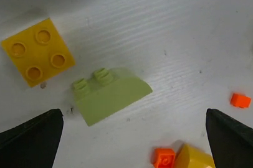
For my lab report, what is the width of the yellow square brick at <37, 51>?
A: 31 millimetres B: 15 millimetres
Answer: A
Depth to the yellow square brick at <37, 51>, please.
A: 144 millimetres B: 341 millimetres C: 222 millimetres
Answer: A
